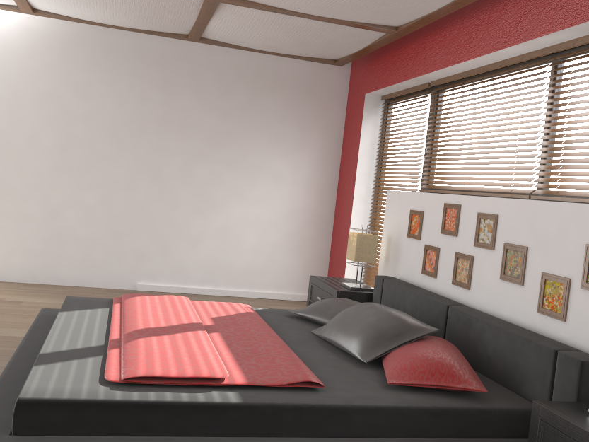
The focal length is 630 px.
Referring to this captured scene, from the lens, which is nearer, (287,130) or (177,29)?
(177,29)

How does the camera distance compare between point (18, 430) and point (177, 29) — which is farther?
point (177, 29)

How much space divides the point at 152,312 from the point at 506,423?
6.20 ft

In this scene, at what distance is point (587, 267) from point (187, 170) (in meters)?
4.07

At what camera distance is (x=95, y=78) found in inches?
227

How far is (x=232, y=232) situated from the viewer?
621cm

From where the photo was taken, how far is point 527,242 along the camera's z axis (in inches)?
127

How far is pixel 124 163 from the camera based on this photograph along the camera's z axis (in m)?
5.89

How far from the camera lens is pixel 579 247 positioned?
2862 millimetres

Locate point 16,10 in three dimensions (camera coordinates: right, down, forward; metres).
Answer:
(-2.33, -1.77, 5.20)

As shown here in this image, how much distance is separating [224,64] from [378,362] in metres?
3.83

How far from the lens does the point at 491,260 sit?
3523mm

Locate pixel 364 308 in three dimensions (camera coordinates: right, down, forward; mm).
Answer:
(380, 476, 3423)

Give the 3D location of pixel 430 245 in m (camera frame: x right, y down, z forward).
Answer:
(0.91, 0.16, 4.20)

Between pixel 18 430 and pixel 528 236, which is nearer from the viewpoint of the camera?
pixel 18 430

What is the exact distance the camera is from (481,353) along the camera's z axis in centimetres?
320

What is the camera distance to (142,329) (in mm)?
3042

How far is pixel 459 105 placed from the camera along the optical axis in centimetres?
468

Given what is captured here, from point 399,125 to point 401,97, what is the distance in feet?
0.90

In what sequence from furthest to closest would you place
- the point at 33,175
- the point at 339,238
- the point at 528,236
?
the point at 339,238, the point at 33,175, the point at 528,236

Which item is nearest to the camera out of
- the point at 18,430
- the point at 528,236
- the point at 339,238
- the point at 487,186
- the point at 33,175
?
the point at 18,430

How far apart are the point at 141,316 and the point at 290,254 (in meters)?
3.16

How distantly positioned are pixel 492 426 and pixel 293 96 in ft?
14.1
